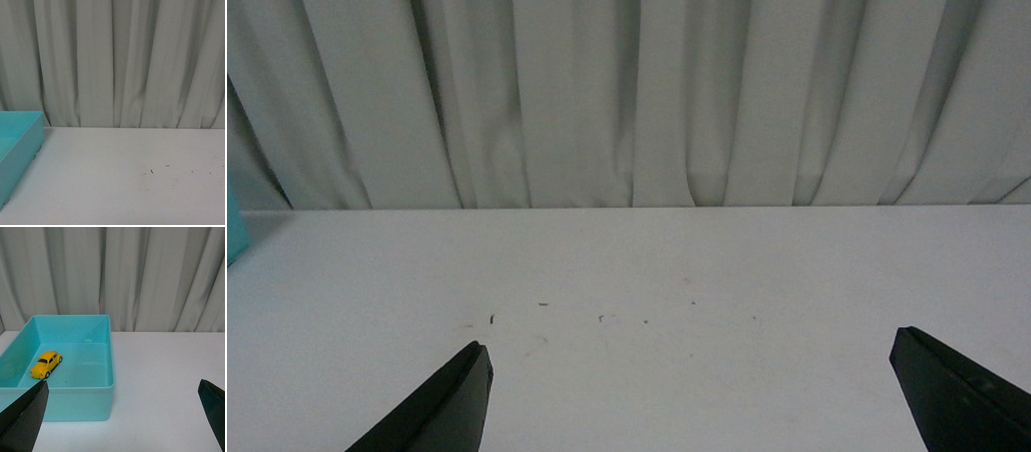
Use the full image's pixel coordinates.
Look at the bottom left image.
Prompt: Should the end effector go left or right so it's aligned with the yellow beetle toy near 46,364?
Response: left

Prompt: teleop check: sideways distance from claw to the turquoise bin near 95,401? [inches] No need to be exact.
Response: 1 to the left

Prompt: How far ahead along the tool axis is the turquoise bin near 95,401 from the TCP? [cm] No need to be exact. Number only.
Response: 16

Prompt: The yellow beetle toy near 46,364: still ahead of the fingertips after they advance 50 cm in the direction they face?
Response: No

